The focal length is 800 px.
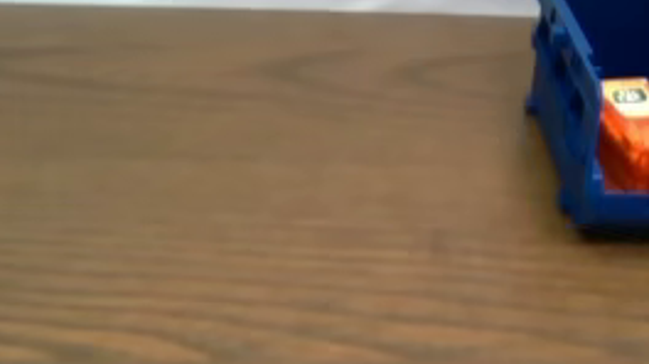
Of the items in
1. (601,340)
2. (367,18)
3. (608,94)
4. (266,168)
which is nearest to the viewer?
(601,340)

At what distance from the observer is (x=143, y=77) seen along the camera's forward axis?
516 millimetres

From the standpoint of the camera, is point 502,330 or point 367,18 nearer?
point 502,330

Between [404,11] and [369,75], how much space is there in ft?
0.32

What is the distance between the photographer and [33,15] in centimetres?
58.6

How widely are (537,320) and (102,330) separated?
0.18 metres

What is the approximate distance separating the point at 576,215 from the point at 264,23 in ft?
0.99

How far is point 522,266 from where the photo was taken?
0.36 meters

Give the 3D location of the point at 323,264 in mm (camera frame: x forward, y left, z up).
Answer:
(365, 0, -38)

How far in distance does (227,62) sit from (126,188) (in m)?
0.15

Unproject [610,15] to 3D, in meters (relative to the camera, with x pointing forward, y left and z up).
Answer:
(0.463, -0.171, 0.099)

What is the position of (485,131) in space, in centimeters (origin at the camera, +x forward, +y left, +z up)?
(46.2, -9.5, 2.9)

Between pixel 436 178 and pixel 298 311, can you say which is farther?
pixel 436 178

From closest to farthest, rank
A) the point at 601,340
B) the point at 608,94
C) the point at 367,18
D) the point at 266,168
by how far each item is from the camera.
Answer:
the point at 601,340, the point at 608,94, the point at 266,168, the point at 367,18

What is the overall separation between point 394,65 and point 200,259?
224 millimetres

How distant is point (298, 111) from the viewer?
0.48 metres

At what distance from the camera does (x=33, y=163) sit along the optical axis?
434 millimetres

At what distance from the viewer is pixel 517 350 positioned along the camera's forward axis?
1.046 feet

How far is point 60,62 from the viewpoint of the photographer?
53.1cm

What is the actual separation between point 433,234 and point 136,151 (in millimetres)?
172

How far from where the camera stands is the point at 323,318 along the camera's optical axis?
0.34m

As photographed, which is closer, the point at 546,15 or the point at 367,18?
the point at 546,15

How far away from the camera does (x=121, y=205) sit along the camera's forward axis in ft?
1.32
